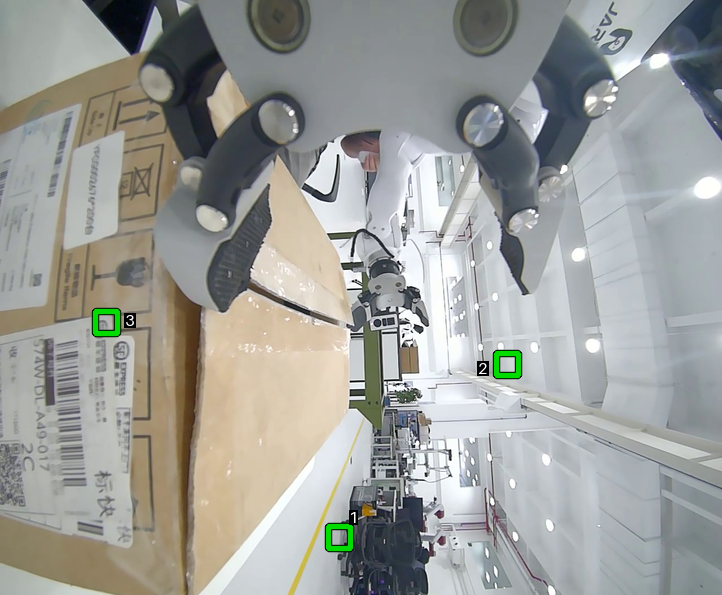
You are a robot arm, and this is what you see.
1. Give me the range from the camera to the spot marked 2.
621.0 centimeters.
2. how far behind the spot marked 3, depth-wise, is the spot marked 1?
by 291.9 centimeters
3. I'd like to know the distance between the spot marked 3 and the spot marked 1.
About 394.3 centimeters.
